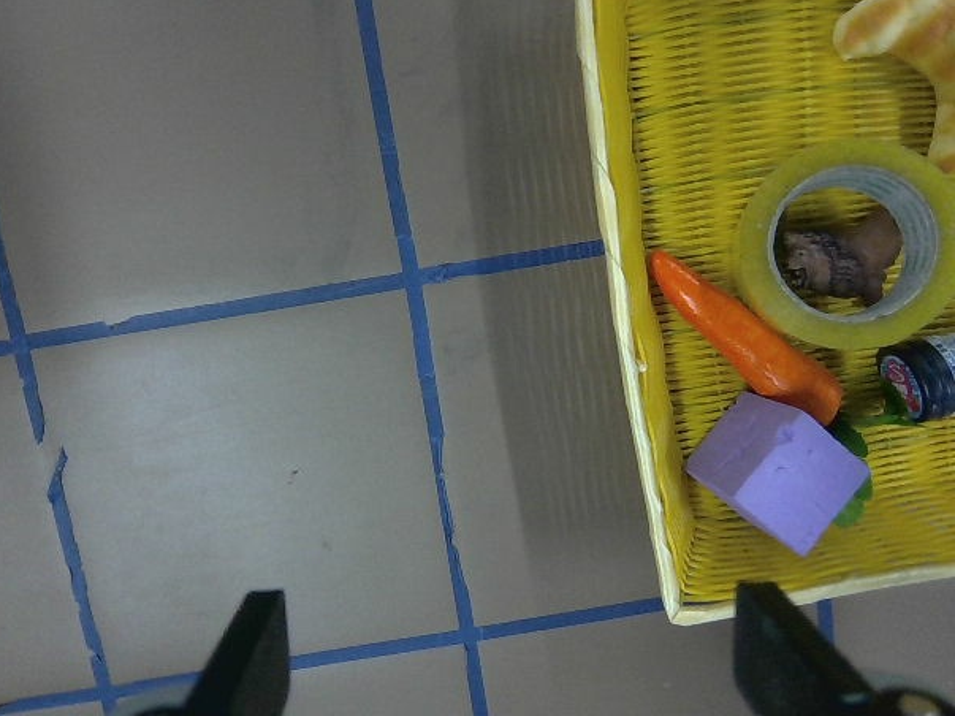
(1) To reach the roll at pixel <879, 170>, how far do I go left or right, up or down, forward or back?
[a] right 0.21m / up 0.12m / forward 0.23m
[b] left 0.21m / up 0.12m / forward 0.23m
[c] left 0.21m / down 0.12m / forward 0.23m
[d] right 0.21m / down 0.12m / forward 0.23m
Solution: [a] right 0.21m / up 0.12m / forward 0.23m
